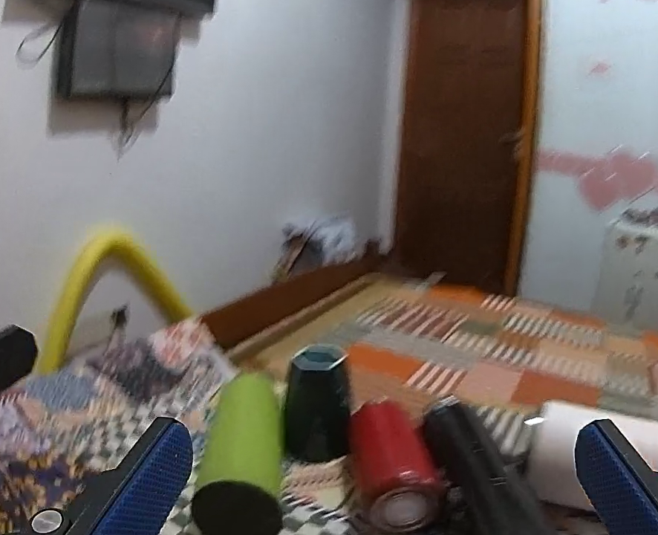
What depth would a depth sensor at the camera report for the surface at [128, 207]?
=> ~1.37 m
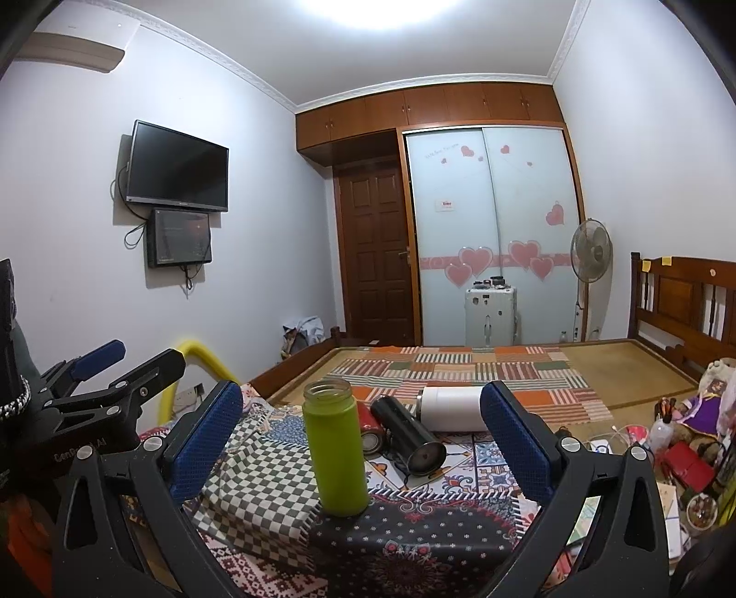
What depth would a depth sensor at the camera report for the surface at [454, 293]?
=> ~2.24 m
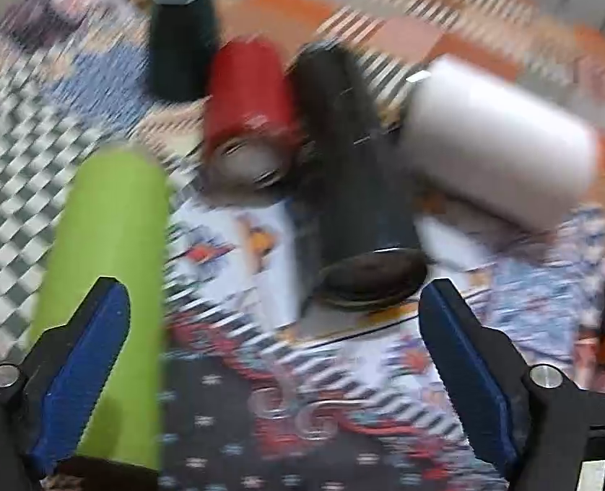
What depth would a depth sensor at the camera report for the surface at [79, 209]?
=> ~0.20 m
